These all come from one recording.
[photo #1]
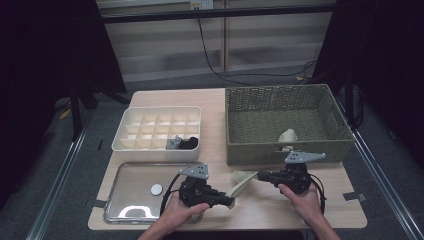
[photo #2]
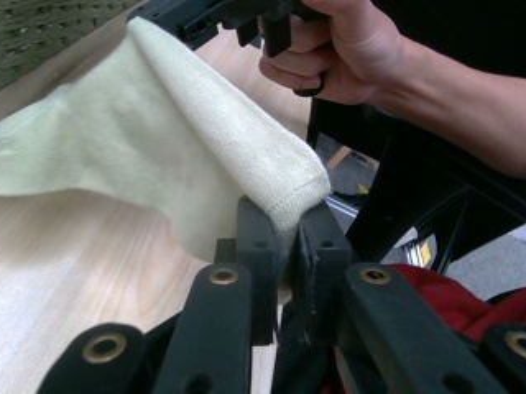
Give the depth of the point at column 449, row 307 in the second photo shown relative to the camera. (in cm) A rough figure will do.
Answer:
29
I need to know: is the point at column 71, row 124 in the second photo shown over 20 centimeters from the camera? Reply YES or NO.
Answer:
NO
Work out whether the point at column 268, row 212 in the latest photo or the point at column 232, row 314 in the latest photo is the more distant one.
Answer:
point at column 268, row 212 in the latest photo
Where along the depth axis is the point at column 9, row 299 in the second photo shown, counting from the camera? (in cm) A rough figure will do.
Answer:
14
